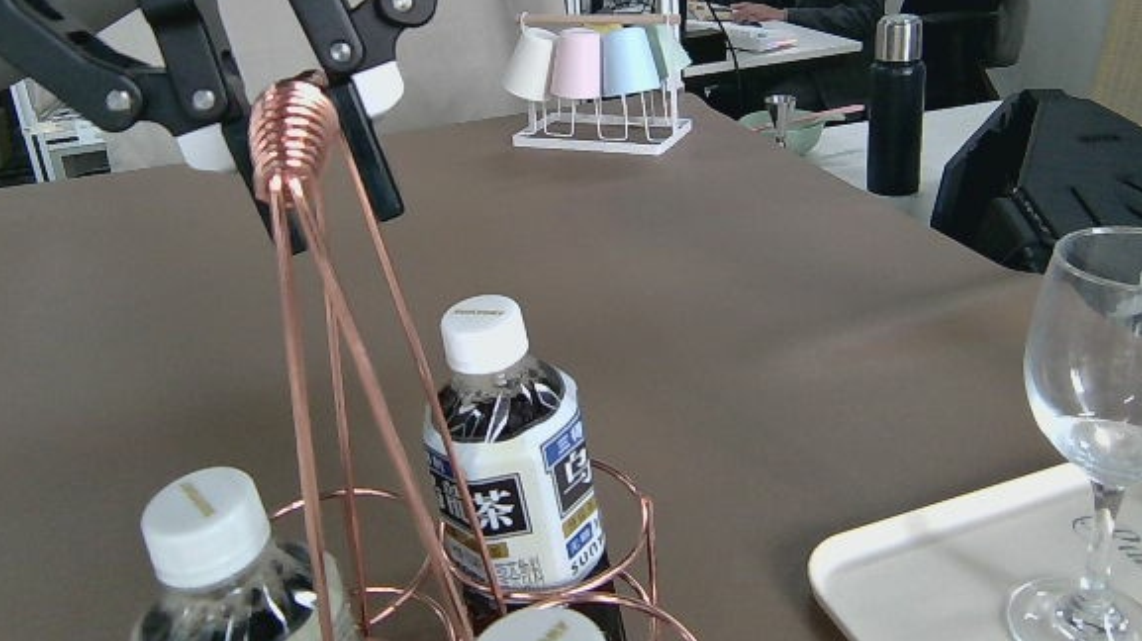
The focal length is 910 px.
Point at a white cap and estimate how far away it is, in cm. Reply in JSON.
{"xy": [204, 525], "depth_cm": 24.1}
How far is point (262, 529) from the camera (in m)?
0.254
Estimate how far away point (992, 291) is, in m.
0.771
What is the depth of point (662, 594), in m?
0.489
